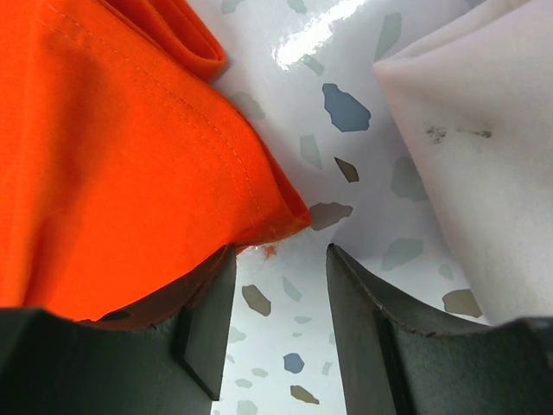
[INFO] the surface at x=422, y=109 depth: 8.4 centimetres.
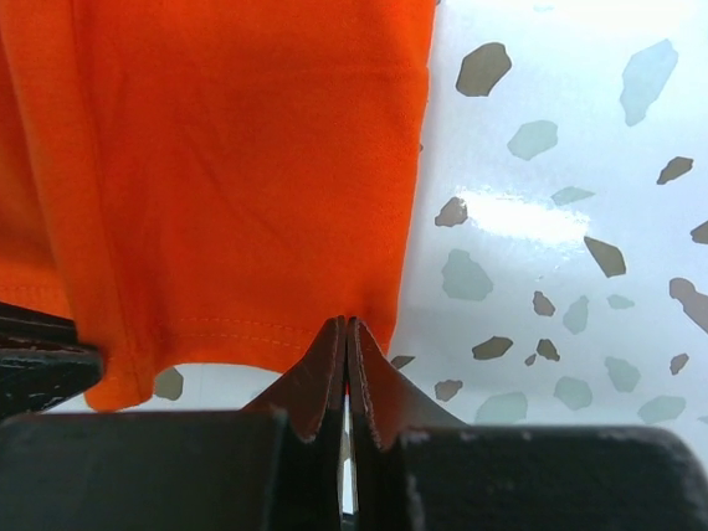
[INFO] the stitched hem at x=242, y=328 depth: 16.9 centimetres.
